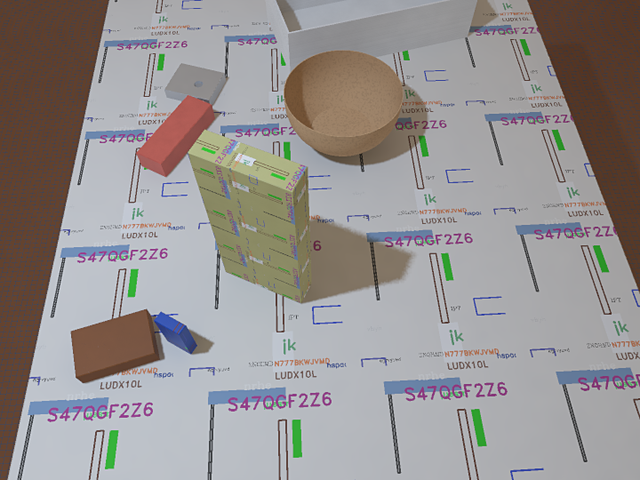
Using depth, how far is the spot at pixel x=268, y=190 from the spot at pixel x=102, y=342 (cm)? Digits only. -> 28.6
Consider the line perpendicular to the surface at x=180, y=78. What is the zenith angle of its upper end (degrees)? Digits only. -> 0
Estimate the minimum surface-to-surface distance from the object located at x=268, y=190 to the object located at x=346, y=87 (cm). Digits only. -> 15.8
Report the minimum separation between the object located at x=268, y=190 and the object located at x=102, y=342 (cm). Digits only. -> 10.1
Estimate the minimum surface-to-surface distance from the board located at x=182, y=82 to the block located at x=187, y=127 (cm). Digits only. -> 1.1
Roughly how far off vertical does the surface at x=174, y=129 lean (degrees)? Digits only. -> 90
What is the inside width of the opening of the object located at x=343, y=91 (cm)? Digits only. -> 15.6
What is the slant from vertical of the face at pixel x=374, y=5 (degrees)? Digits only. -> 90
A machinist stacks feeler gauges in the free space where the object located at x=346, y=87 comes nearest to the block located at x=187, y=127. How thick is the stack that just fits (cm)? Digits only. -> 11.3
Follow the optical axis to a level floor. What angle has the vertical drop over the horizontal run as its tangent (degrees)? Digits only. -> 59
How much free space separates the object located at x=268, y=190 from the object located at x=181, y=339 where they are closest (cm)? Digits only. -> 9.5
